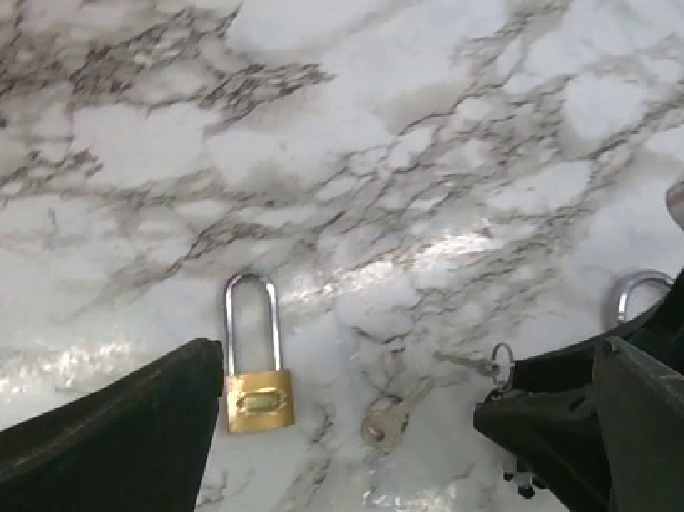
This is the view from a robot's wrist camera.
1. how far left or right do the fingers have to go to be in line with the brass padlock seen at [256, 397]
7.3 centimetres to the left.
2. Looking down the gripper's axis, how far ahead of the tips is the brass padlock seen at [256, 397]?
6.4 centimetres.
